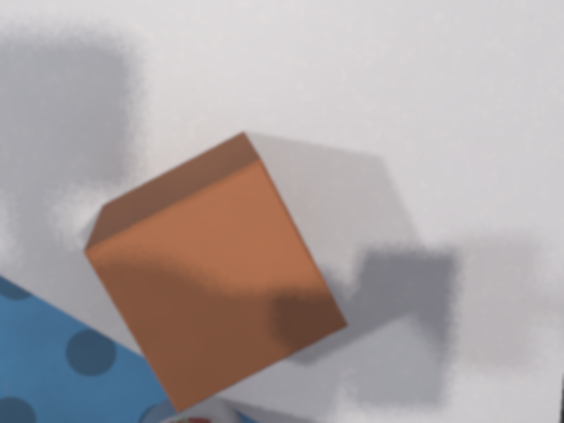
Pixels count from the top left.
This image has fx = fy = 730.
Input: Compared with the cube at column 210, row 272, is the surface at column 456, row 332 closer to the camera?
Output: no
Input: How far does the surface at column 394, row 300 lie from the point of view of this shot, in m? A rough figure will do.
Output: Depth: 0.29 m.
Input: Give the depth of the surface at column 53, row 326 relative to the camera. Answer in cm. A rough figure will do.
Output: It's roughly 27 cm from the lens.
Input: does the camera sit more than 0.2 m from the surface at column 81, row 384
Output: yes
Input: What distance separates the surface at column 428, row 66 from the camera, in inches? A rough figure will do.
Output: Depth: 11 in.
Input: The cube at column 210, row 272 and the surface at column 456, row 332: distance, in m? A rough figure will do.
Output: Estimated: 0.12 m.
